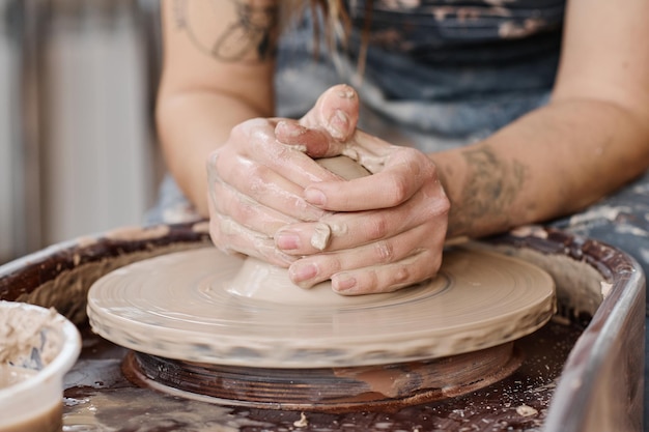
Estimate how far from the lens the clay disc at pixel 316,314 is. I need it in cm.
76 cm.
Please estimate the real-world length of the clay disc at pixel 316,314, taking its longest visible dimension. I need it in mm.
280 mm.
